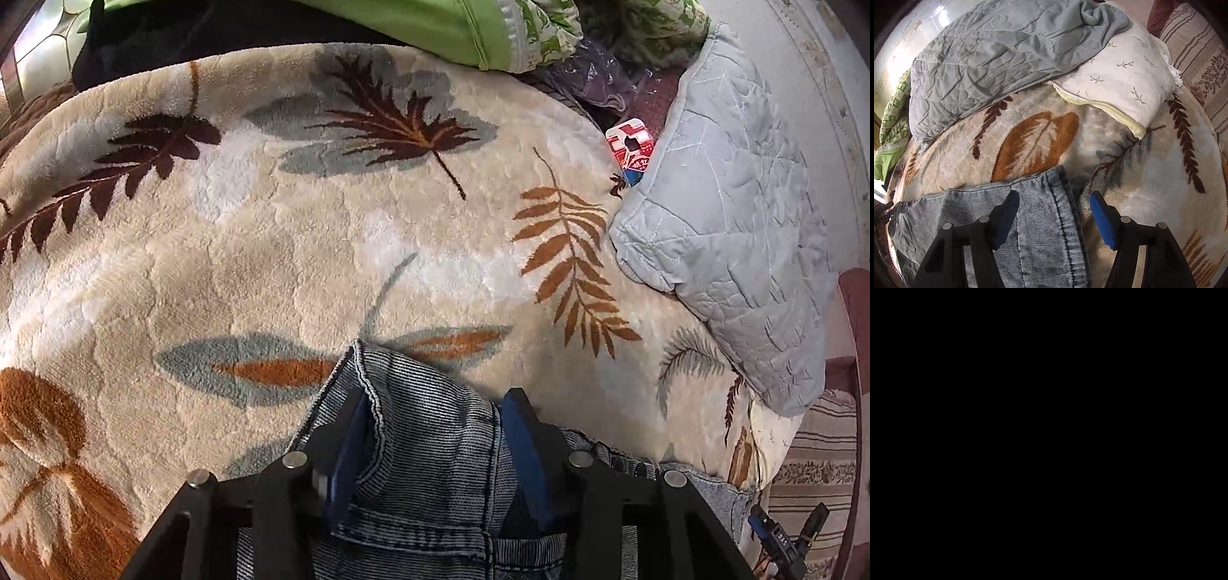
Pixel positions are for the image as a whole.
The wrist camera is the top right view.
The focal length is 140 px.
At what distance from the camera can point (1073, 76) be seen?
20.6cm

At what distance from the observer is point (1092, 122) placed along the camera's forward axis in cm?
17.7

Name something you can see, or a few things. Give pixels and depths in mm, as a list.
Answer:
- grey quilt (984, 66): 170 mm
- white pillow (1117, 77): 144 mm

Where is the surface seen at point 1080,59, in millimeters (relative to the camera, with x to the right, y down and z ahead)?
(42, -151, 171)

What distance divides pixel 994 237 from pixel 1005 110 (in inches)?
8.97

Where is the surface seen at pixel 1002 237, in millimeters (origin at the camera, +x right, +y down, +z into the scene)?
(-31, 50, 69)

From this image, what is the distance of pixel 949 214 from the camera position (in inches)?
5.34

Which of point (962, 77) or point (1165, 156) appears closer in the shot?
point (1165, 156)

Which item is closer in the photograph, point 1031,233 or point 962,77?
point 1031,233

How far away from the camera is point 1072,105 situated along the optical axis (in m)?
0.20

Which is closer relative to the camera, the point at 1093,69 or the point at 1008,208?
the point at 1008,208

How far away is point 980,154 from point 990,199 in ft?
0.29

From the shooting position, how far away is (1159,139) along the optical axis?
0.14 metres

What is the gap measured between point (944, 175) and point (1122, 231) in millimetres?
299

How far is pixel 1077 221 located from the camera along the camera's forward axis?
120 millimetres

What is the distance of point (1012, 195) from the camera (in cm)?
10.0

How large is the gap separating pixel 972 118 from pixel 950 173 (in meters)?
0.13

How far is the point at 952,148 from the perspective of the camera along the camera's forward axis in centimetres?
23.8
